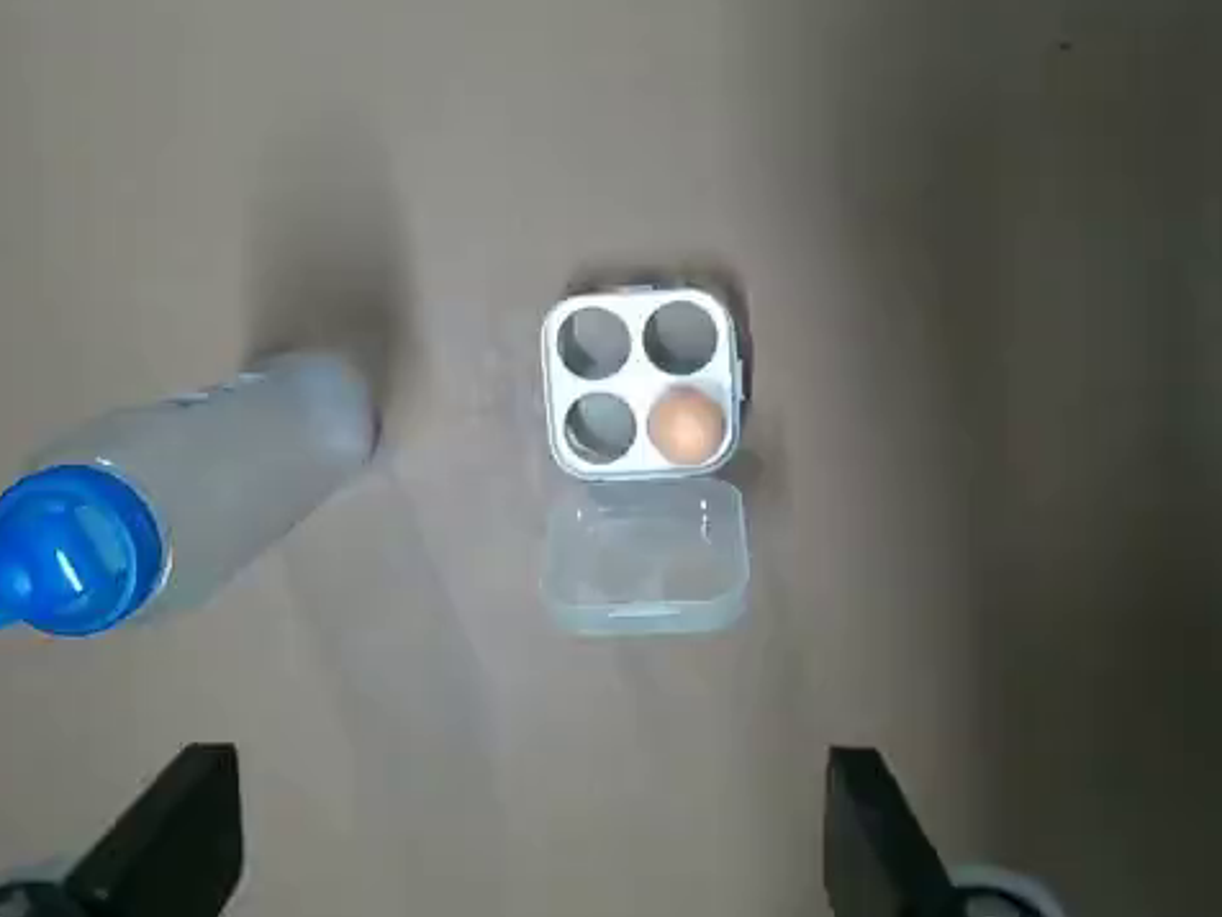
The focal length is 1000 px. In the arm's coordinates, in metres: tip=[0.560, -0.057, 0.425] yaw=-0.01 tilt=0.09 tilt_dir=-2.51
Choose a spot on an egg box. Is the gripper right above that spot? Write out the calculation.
Egg box: at (645, 381)
Where the gripper would land: (644, 398)
Offset right in the picture ≈ 0.001 m
Offset up in the picture ≈ 0.009 m
Picture right, in the arm's axes = (cos(yaw), sin(yaw)) = (cos(-0.01), sin(-0.01)) = (1.000, -0.010)
Picture up, in the arm's axes = (-sin(yaw), cos(yaw)) = (0.010, 1.000)
Move = offset right × picture right + offset up × picture up = 0.001 × (1.000, -0.010) + 0.009 × (0.010, 1.000) = (0.001, 0.009) m
Target = tip + move = (0.560, -0.057) + (0.001, 0.009) = (0.561, -0.048) m
Length of the move = √(0.001² + 0.009²) = 0.009 m
Lined up (within 0.02 m)? 0.009 < 0.02, so yes
